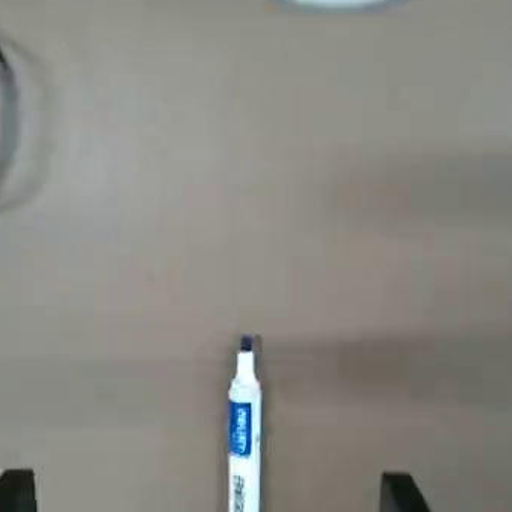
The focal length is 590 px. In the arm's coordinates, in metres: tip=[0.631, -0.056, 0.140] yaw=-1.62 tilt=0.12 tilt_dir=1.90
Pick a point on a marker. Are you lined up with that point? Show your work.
Marker: at (240, 471)
Going straight down, the gripper lands at: (264, 340)
Error right in the image ~ -0.011 m
Error up in the image ~ -0.066 m
Image right, in the arm's axes = (cos(yaw), sin(yaw)) = (cos(-1.62), sin(-1.62)) = (-0.049, -0.999)
Image up, in the arm's axes = (-sin(yaw), cos(yaw)) = (0.999, -0.049)
Move = error right * image right + error up * image up = -0.011 * (-0.049, -0.999) + (-0.066) * (0.999, -0.049) = (-0.065, 0.014) m
New position = tip + move = (0.631, -0.056) + (-0.065, 0.014) = (0.566, -0.042) m
Length of the move = sqrt((-0.065)**2 + 0.014**2) = 0.066 m
Lined up (within 0.02 m)? 0.066 >= 0.02, so no
